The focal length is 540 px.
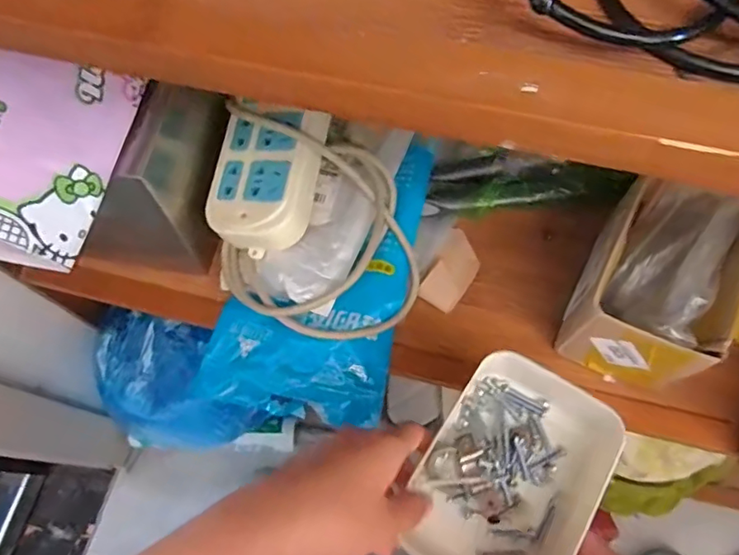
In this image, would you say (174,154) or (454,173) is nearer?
(174,154)

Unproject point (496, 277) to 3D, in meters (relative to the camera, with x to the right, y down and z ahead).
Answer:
(0.107, 0.002, 0.458)

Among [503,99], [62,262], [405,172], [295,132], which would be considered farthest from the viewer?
[405,172]

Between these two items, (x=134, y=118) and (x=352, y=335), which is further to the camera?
(x=352, y=335)

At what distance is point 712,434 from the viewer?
392 mm

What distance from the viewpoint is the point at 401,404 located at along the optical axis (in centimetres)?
42.3

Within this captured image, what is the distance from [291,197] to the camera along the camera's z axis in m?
0.393

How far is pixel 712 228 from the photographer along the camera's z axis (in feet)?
1.188

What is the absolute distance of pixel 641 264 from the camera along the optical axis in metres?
0.405

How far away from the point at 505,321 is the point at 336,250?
5.97 inches

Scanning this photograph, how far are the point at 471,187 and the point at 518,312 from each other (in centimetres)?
11.6

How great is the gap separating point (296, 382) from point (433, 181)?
0.691ft

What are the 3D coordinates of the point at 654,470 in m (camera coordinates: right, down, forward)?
(0.303, 0.206, 0.564)

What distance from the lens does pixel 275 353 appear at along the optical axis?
0.420 metres

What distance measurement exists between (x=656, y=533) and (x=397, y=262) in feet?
1.709

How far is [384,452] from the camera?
265mm

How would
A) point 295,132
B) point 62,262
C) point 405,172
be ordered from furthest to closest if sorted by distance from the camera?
point 405,172, point 295,132, point 62,262

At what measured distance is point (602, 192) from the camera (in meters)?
0.456

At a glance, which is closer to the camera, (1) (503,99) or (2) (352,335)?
(1) (503,99)

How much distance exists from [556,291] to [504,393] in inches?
5.47

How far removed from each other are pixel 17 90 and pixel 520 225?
36.8 cm

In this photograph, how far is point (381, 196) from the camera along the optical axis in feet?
1.428

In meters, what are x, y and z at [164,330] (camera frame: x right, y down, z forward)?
(-0.211, 0.056, 0.544)
